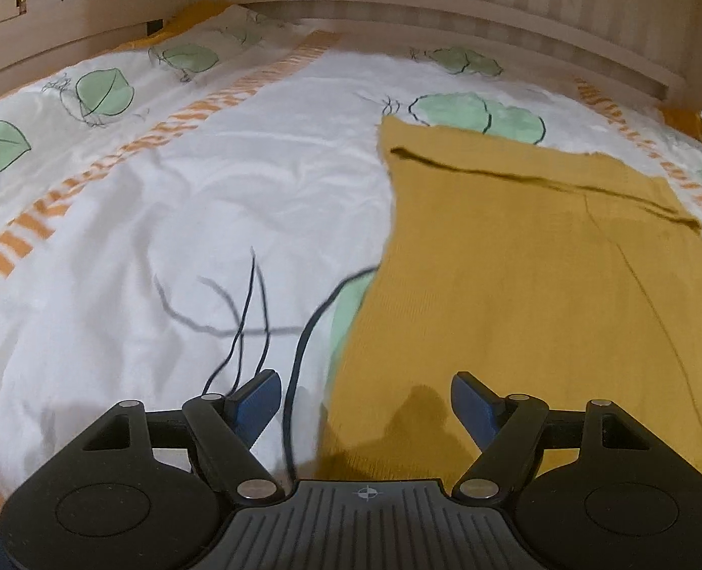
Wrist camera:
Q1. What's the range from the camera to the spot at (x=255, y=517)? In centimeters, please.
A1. 5.3 cm

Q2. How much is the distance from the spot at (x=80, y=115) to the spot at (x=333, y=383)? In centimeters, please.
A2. 56.3 cm

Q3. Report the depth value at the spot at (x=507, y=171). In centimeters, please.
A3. 35.7 cm

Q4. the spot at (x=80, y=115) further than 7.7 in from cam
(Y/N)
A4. Y

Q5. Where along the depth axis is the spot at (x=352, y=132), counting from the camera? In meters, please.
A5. 0.429 m

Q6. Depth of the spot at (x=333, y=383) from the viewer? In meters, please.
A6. 0.160 m

